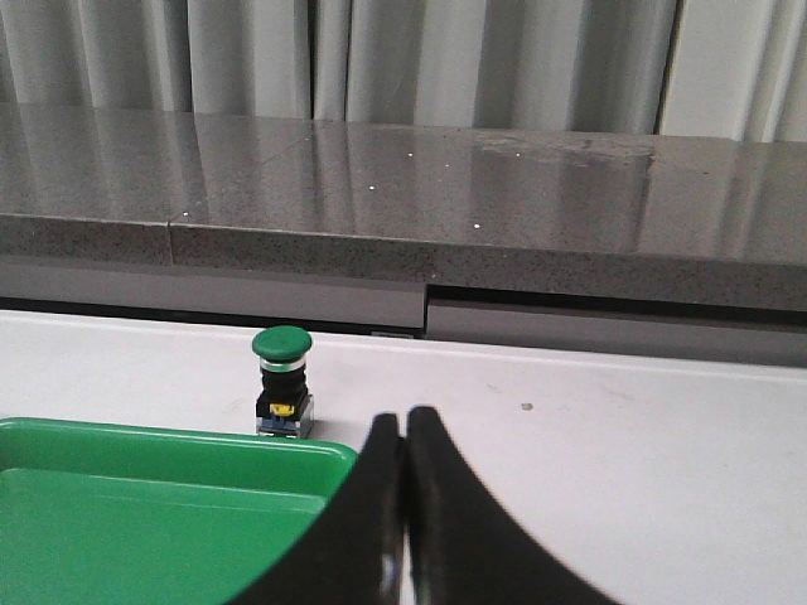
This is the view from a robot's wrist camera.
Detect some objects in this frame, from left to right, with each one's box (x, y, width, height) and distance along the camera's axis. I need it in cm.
- green tray: [0, 418, 356, 187]; 35.8 cm
- black bottle with green cap: [252, 325, 61, 112]; 39.9 cm

